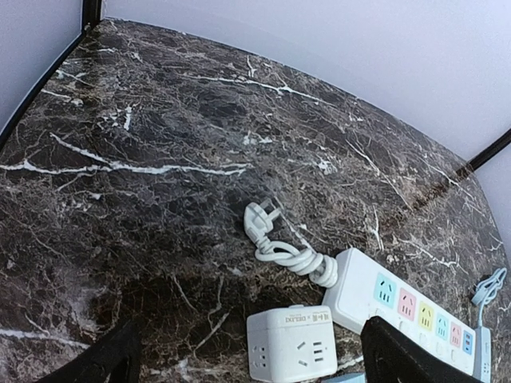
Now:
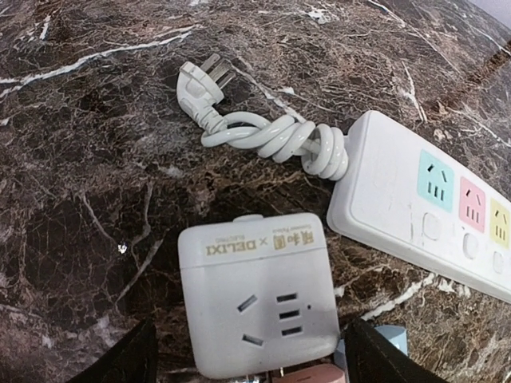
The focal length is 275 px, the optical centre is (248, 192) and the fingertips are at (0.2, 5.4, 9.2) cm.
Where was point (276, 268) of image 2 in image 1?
[313, 329]
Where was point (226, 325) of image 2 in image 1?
[292, 355]
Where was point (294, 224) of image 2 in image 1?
[320, 310]
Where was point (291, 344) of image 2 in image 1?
[319, 366]
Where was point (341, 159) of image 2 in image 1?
[334, 276]
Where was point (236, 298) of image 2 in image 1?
[297, 342]
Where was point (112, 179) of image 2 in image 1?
[196, 270]
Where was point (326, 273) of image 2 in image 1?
[332, 333]
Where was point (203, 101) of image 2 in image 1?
[262, 232]
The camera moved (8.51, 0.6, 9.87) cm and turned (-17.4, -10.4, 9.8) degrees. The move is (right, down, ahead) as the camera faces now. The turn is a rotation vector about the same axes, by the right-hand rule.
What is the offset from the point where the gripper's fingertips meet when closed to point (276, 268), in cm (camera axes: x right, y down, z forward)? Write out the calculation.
Same point in image 1: (313, 329)
Lens distortion: too large to triangulate
Depth ≈ 9.3 cm
Right of the camera = (x − centre x) × depth ÷ focal length = (276 − 248) × 9.3 ÷ 275 = 0.9 cm
Down from the camera = (y − centre y) × depth ÷ focal length = (268 − 192) × 9.3 ÷ 275 = 2.6 cm
From the fingertips = (right, down, depth) − fingertips = (0.9, 2.6, 9.3) − (0.2, 5.4, 9.2) = (0.7, -2.8, 0.1) cm
If I closed now, would that point be between the fingertips? no
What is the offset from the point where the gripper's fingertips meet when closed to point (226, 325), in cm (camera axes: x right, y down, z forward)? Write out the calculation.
Same point in image 1: (292, 355)
Lens distortion: too large to triangulate
Depth ≈ 8.6 cm
Right of the camera ≈ -0.8 cm
Down from the camera ≈ 4.6 cm
From the fingertips = (right, down, depth) − fingertips = (-0.8, 4.6, 8.6) − (0.2, 5.4, 9.2) = (-1.0, -0.8, -0.6) cm
If I closed now, would that point be between the fingertips? maybe
